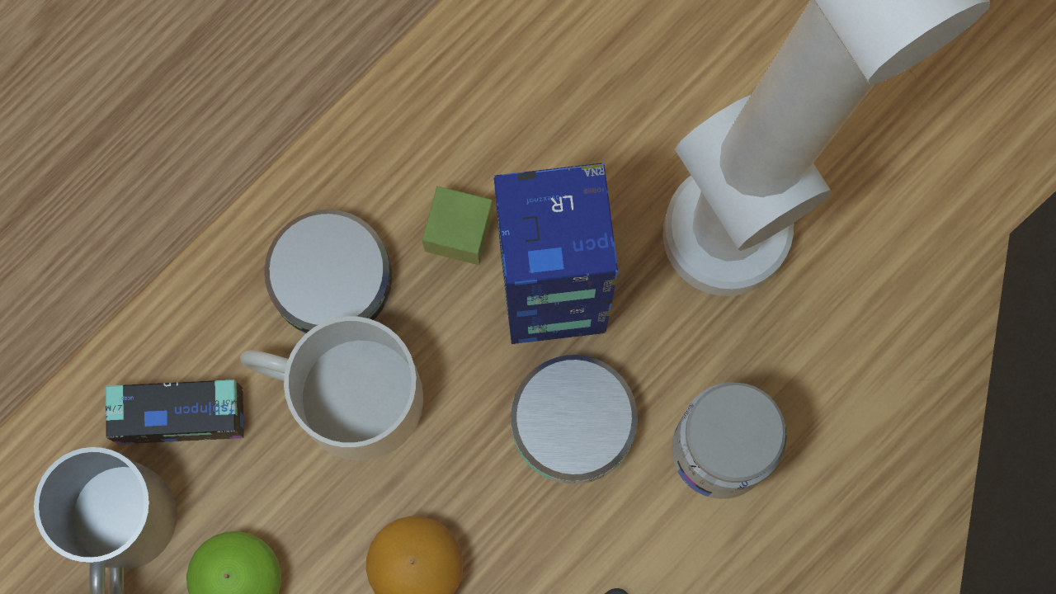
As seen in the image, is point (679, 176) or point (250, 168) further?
point (250, 168)

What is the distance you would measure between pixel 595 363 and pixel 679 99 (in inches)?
8.09

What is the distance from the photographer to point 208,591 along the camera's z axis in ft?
4.398

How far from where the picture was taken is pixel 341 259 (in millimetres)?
1398

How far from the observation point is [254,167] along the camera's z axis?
2.219 metres

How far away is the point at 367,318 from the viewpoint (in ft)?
4.397

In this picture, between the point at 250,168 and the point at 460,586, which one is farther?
the point at 250,168

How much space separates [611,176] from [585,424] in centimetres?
18.3

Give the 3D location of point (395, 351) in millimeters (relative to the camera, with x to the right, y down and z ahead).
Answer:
(-91, 37, 1415)

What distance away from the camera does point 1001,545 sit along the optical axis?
1.284 meters

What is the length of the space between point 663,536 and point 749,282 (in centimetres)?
18.2

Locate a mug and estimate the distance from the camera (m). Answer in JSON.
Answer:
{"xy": [349, 386], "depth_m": 1.414}

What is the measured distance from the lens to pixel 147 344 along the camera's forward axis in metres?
1.424

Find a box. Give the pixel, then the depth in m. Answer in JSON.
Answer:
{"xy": [174, 412], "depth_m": 1.374}

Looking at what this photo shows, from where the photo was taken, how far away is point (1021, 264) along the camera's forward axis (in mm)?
1374

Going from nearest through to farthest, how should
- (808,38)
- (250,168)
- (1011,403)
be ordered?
(808,38)
(1011,403)
(250,168)

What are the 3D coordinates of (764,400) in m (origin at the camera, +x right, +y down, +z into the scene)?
(0.149, 0.065, 1.302)

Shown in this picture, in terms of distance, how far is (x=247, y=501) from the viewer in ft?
4.608

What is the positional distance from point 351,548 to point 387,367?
4.94 inches
